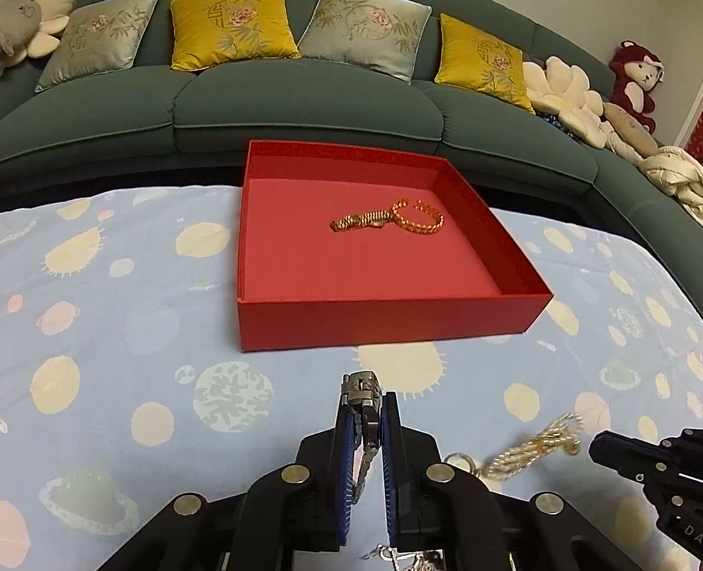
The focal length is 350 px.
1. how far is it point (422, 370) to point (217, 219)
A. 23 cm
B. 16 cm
A
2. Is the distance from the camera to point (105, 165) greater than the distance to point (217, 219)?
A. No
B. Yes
B
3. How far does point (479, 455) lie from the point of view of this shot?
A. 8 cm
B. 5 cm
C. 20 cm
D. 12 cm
C
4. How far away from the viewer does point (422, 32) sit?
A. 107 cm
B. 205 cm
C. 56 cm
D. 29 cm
A
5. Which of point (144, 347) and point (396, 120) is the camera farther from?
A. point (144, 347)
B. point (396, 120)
B
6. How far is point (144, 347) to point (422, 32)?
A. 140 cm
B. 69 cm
A
